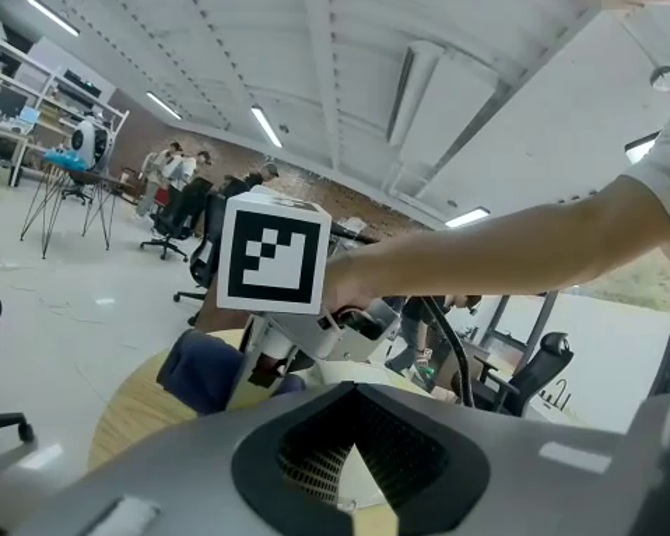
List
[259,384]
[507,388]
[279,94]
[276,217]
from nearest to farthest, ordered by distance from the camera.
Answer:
1. [276,217]
2. [259,384]
3. [507,388]
4. [279,94]

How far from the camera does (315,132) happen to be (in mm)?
3526

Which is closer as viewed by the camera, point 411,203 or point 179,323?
point 179,323

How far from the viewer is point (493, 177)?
2355 millimetres

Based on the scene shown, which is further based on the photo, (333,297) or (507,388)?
(507,388)

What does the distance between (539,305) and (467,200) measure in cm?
209.7

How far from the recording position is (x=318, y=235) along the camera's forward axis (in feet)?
0.412

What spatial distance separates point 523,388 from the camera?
972mm

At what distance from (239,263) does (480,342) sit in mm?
4077

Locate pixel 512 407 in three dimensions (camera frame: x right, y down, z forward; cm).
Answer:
(113.2, 88.8, 91.5)

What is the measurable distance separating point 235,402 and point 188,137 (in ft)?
22.050

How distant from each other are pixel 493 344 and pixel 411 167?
3181mm

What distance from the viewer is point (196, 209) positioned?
7.834 ft

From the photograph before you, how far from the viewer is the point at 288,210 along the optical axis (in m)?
0.120

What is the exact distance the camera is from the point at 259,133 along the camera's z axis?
427.9 cm

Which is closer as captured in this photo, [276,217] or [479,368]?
[276,217]

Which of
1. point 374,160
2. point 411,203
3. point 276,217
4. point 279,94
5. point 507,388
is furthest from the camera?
point 411,203

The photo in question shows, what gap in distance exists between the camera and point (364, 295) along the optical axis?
0.570ft

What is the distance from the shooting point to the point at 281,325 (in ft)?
0.429

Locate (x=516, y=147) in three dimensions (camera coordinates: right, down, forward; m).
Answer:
(1.951, -1.371, 1.684)

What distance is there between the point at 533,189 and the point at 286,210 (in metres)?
3.414

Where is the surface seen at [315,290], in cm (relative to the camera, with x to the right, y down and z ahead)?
(-1.2, 1.3, 12.6)

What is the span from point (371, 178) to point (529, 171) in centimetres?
300.5
